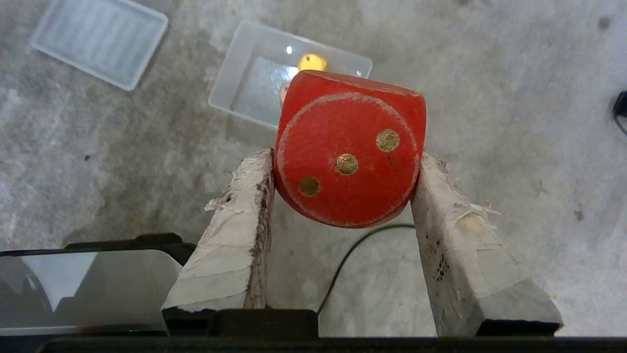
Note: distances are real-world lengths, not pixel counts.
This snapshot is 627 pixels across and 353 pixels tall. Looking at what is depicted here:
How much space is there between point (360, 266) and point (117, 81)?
64.4cm

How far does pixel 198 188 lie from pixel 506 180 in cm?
61.0

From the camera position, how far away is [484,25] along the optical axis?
62.9 centimetres

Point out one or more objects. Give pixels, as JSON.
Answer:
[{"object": "red die", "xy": [349, 149]}]

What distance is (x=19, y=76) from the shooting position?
0.699m

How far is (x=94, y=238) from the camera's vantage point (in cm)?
65.1

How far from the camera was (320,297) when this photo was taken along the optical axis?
60.3 cm

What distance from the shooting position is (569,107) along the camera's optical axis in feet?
1.980

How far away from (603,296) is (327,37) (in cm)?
72.3

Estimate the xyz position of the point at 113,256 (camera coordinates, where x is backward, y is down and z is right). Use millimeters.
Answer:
(-387, 96, -246)

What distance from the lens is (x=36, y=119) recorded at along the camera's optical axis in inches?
27.00

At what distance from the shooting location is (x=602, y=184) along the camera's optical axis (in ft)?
1.932

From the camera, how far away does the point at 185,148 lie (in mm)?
653

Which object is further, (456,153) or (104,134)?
(104,134)

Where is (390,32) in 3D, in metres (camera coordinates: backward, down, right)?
(-0.642, -0.300, 0.159)

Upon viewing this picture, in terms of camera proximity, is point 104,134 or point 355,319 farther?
point 104,134

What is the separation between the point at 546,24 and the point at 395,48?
0.305 m
